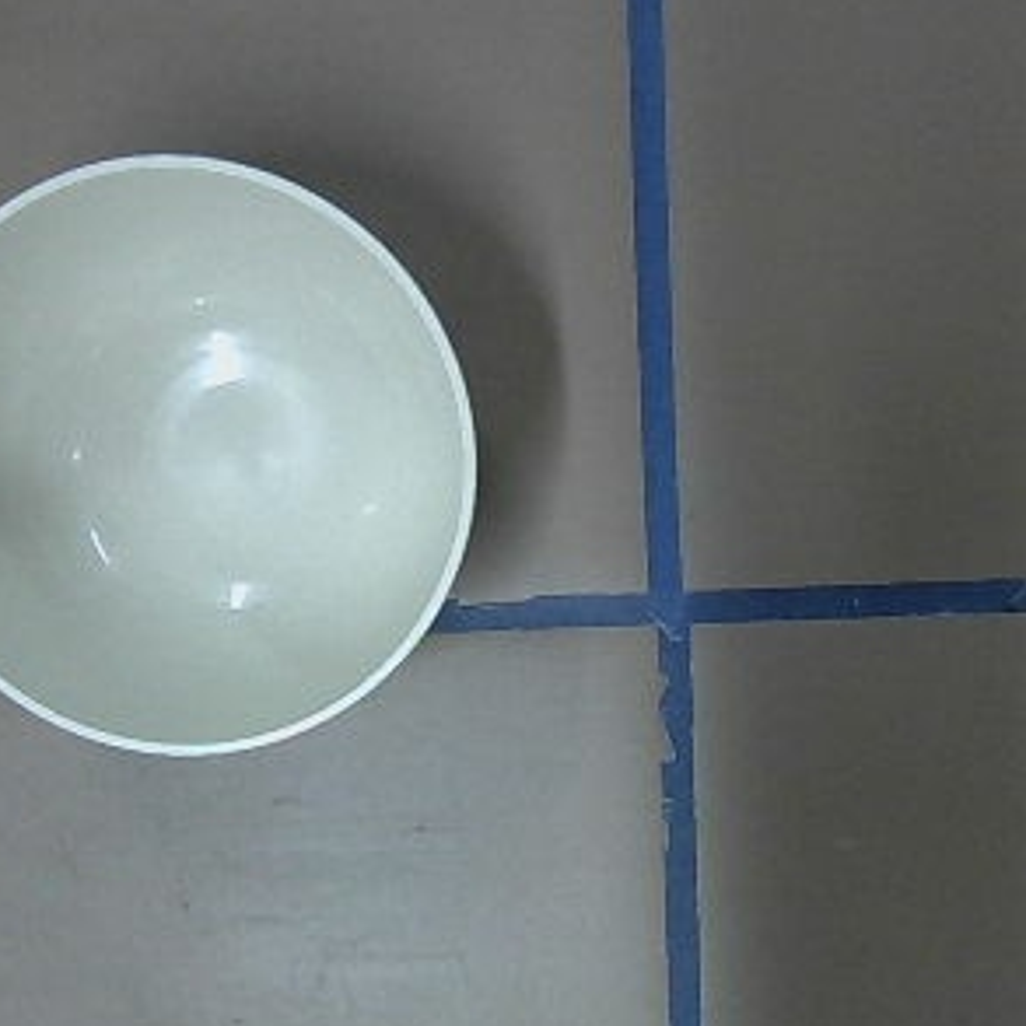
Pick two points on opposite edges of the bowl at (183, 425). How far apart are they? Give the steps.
Actual size ≈ 15.3 cm
Edges: (178, 155), (178, 754)
Apparent size = 754 - 155 = 599 px
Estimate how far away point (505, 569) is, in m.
0.487
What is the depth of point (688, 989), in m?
0.501
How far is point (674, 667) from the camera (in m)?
0.489
